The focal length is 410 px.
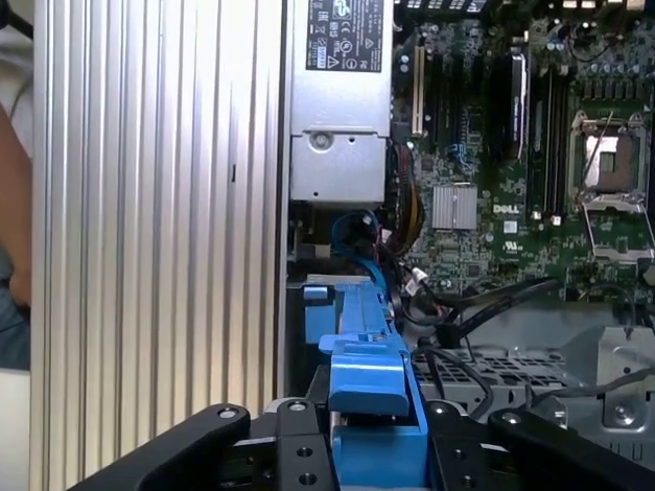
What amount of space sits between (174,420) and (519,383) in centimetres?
35.3

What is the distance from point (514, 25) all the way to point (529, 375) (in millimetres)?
333

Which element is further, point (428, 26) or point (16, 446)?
point (16, 446)

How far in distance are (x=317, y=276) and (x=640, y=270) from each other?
1.148 ft

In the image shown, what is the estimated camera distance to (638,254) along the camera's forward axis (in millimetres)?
412

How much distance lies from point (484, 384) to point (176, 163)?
1.220 ft

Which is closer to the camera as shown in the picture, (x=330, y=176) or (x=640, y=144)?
(x=330, y=176)

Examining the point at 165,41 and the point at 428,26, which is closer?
the point at 428,26

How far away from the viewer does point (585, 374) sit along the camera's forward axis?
35.4 centimetres

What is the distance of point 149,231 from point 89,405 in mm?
203

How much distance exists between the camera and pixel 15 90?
59.0cm

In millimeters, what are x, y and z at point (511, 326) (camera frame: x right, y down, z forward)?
(194, 86, 433)

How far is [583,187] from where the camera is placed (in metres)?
0.411

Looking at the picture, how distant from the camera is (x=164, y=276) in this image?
0.442 metres

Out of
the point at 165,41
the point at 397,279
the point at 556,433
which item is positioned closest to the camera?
the point at 556,433

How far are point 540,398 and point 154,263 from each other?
0.389 meters

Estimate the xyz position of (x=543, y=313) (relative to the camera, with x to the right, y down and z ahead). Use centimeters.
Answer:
(22.8, 7.2, 43.1)

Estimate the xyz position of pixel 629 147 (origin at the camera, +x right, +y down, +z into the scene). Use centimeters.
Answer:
(30.2, -9.8, 41.0)

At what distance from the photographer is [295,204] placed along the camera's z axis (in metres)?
0.299

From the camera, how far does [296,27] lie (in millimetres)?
270

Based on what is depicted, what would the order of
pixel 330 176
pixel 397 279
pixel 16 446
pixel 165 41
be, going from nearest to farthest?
pixel 330 176 → pixel 397 279 → pixel 165 41 → pixel 16 446

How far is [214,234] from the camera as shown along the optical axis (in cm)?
44.4

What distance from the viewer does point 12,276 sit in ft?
2.017
